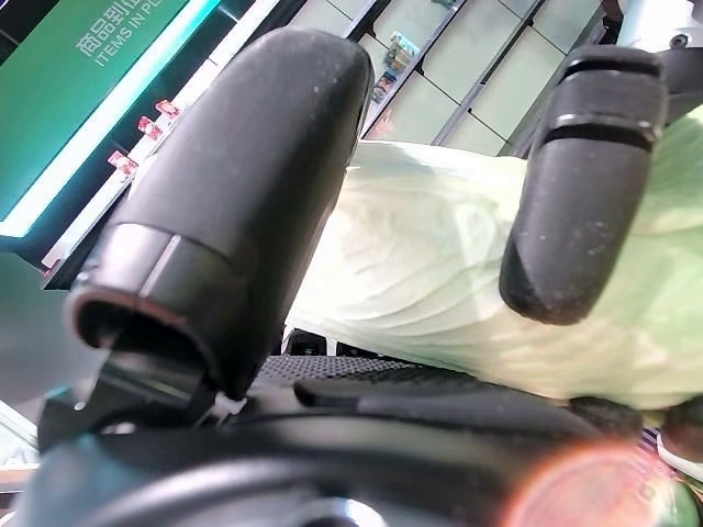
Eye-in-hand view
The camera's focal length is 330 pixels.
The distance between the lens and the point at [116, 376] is 5 centimetres.
